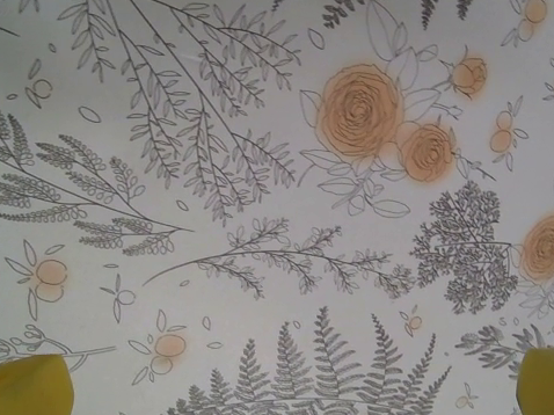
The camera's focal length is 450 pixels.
| lens-to-point at (x=394, y=31) distance (inches) | 7.4 |
| lens-to-point at (x=363, y=216) distance (inches) | 8.2 |
| estimated 3D distance, the point at (x=363, y=31) to the point at (x=276, y=13) (inches) | 1.5 |
| the point at (x=94, y=405) vs the point at (x=189, y=31) nearer | point at (x=189, y=31) |
| sensor-to-point at (x=243, y=122) distance (inches) | 7.0 |
